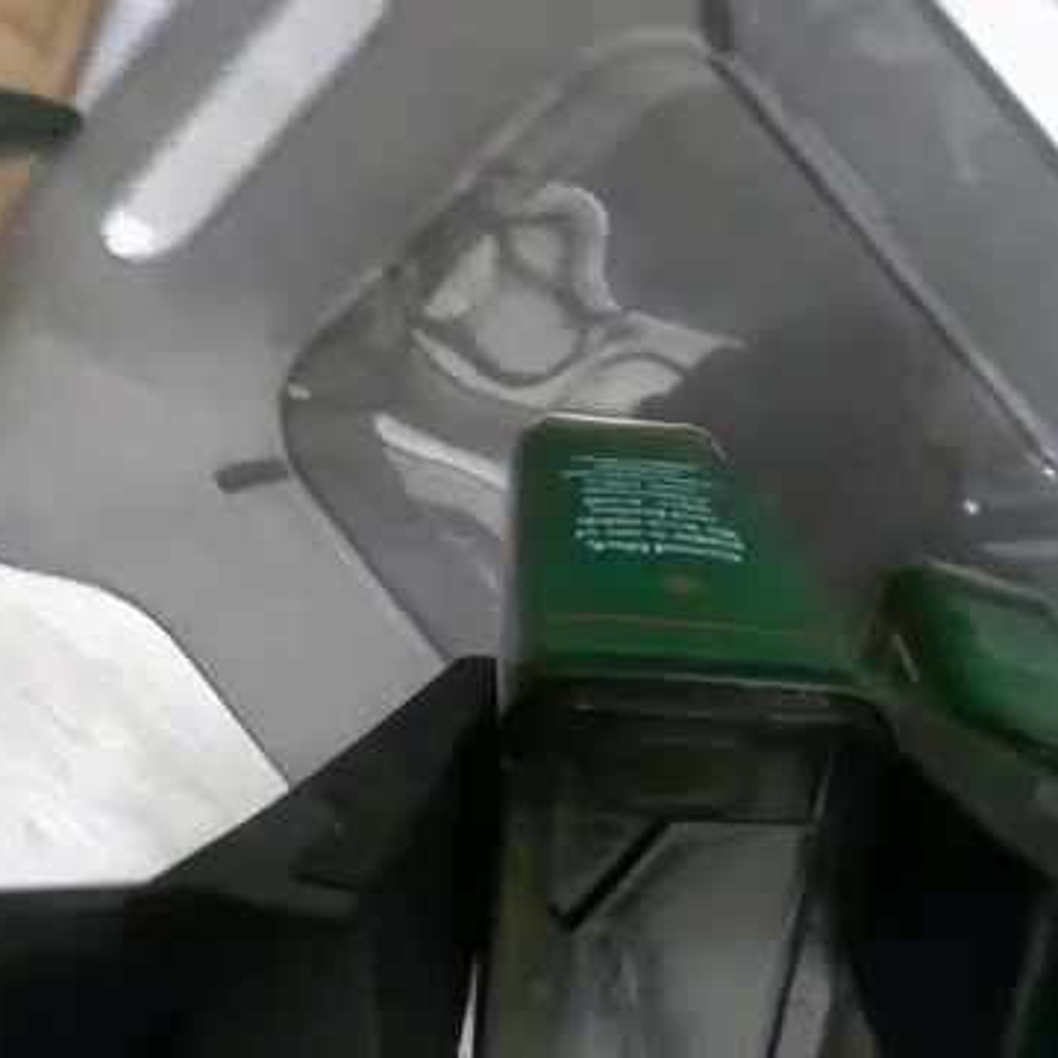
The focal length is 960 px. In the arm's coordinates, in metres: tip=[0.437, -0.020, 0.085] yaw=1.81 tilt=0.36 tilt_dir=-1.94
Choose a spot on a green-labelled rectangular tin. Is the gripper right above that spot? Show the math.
Green-labelled rectangular tin: pixel (656, 601)
Spot straight below the gripper: (658, 694)
Gap right in the picture ≈ 0.003 m
Gap up in the picture ≈ 0.015 m
Picture right, in the arm's axes = (cos(yaw), sin(yaw)) = (cos(1.81), sin(1.81)) = (-0.237, 0.972)
Picture up, in the arm's axes = (-sin(yaw), cos(yaw)) = (-0.972, -0.237)
Move = gap right × picture right + gap up × picture up = 0.003 × (-0.237, 0.972) + 0.015 × (-0.972, -0.237) = (-0.015, -0.001) m
Goal = tip + move = (0.437, -0.020) + (-0.015, -0.001) = (0.422, -0.021) m
Length of the move = √((-0.015)² + (-0.001)²) = 0.015 m
Lined up (within 0.02 m)? 0.015 < 0.02, so yes
